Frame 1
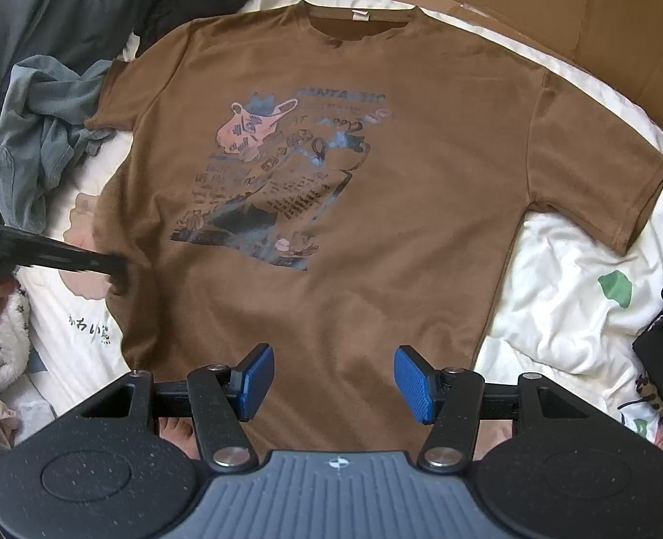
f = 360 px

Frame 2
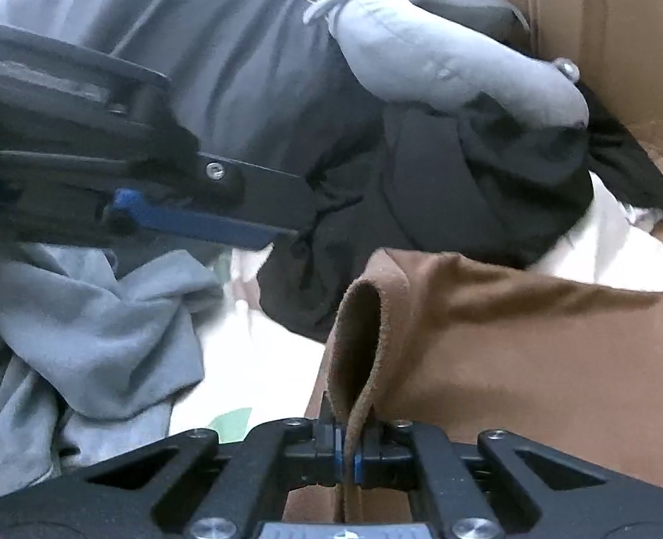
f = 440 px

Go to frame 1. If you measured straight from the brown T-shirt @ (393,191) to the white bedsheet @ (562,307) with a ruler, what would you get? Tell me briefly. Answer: About 0.215 meters.
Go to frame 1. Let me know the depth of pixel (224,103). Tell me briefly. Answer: Maybe 0.458 meters.
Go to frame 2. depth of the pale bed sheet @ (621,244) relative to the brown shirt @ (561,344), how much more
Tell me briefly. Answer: 0.039 meters behind.
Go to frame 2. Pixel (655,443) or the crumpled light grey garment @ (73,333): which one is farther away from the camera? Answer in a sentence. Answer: The crumpled light grey garment @ (73,333) lies farther out.
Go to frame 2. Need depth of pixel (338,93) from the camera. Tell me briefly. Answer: 0.395 meters, roughly.
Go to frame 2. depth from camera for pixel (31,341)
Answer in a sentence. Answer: It's roughly 0.283 meters from the lens.
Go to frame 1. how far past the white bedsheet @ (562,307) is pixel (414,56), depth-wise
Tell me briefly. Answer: Roughly 0.125 meters farther from the camera.
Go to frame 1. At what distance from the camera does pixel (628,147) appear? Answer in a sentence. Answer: Pixel (628,147) sits about 0.291 meters away.
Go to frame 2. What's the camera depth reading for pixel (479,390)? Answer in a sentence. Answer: I'd estimate 0.228 meters.
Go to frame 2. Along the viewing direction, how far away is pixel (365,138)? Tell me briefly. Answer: 0.374 meters.
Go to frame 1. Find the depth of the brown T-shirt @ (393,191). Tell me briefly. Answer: 0.377 meters.
